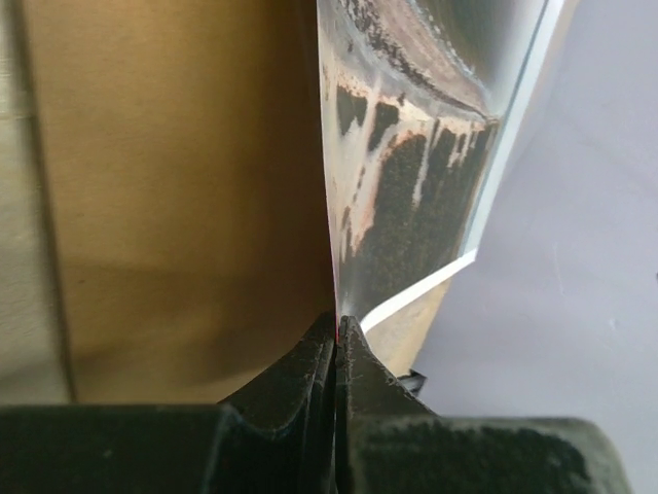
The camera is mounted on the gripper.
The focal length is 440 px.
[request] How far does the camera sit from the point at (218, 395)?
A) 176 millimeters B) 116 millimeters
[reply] A) 176 millimeters
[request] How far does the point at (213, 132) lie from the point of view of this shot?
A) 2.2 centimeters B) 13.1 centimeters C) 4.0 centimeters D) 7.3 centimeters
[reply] B) 13.1 centimeters
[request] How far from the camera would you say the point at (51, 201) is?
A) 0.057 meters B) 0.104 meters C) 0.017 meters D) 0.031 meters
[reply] B) 0.104 meters
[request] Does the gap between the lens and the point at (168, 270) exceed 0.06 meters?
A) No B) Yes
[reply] B) Yes
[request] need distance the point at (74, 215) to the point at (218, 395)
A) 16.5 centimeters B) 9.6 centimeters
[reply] B) 9.6 centimeters
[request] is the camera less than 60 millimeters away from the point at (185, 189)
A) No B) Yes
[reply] A) No
